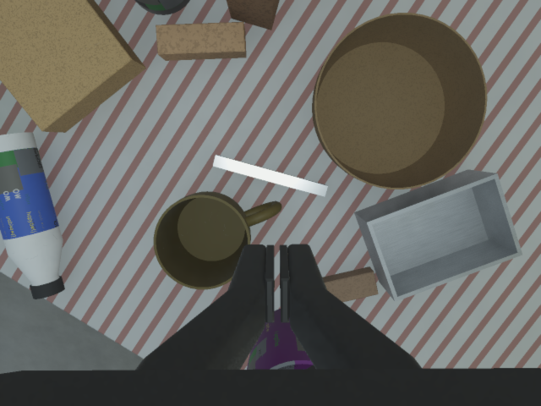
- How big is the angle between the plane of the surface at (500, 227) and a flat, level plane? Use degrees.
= 90
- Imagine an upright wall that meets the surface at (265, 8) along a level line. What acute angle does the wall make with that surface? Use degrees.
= 0
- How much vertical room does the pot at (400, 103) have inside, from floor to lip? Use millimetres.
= 69
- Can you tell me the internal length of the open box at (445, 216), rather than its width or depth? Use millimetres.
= 119
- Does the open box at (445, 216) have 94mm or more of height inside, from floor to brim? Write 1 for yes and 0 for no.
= 0
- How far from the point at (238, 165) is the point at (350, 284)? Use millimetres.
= 168
